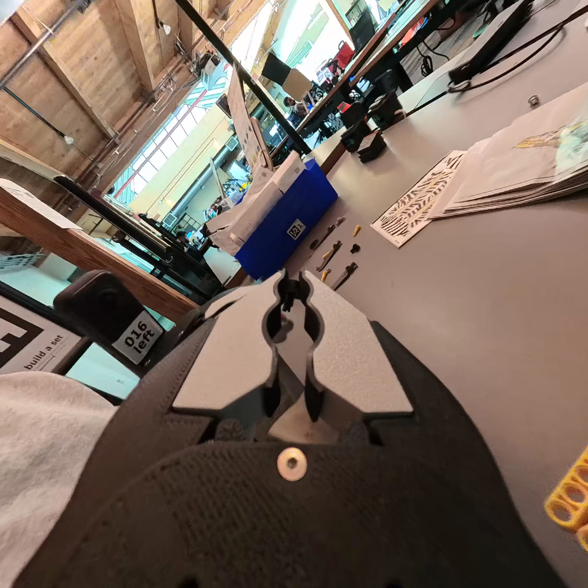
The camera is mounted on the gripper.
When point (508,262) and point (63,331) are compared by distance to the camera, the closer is point (508,262).
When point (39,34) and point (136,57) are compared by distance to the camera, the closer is point (39,34).
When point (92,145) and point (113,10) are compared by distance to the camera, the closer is point (113,10).
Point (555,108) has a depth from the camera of 0.24 meters.
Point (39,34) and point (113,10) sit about 1.41 meters from each other.
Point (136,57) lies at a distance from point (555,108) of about 6.14 meters.
